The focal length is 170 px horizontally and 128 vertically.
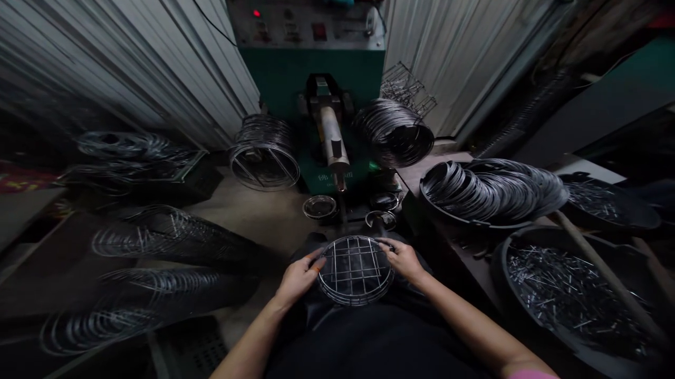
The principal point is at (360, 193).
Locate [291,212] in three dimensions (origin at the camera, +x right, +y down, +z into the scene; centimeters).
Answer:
(-47.5, 17.7, 114.7)

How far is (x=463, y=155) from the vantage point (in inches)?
34.95

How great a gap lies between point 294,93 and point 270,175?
0.325 metres

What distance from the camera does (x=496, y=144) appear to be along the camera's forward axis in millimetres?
1459

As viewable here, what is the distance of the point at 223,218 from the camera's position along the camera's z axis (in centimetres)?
109.9

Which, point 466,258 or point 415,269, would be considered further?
point 466,258

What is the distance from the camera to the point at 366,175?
2.999 ft

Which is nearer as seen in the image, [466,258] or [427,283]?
[427,283]

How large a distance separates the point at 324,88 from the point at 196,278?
2.759ft

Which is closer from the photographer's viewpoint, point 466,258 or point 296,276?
point 296,276

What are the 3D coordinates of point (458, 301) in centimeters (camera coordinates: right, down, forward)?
(17.1, 25.6, 29.5)

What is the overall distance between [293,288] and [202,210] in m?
1.266

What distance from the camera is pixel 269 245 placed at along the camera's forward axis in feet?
3.293

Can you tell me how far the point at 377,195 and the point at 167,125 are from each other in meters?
1.411

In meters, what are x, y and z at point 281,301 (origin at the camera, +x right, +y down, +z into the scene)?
(-0.131, 0.237, 0.275)

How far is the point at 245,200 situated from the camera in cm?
118.6

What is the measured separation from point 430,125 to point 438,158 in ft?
2.748

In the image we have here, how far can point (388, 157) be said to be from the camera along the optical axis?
0.554 m

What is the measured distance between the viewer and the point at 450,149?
1658mm

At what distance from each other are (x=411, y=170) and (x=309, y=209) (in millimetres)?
634

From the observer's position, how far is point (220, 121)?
1018 mm
